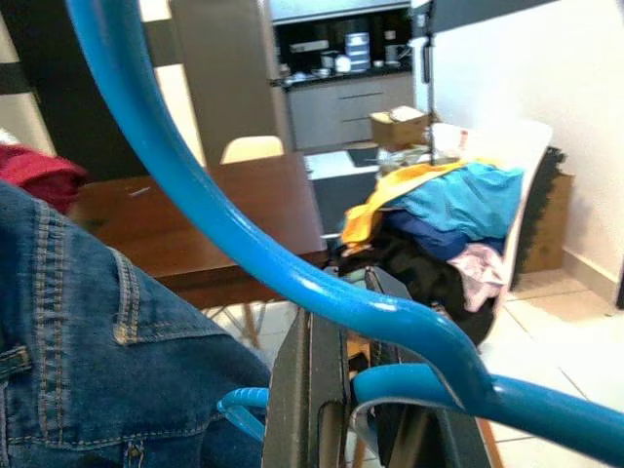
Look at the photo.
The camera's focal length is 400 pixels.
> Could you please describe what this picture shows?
A gripper and a curved blue tube-like object are in the foreground of a room with denim clothing, a brown table, a chair piled with clothes and a kitchen area behind.
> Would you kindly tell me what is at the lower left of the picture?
Blue denim clothing
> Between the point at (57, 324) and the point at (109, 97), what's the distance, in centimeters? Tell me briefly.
That's roughly 17.3 centimetres.
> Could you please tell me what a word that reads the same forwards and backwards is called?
A palindrome
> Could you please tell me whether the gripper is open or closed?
The gripper is almost closed, with only a narrow gap between its jaws.
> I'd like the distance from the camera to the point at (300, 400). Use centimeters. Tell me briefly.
Maybe 6.7 centimetres.
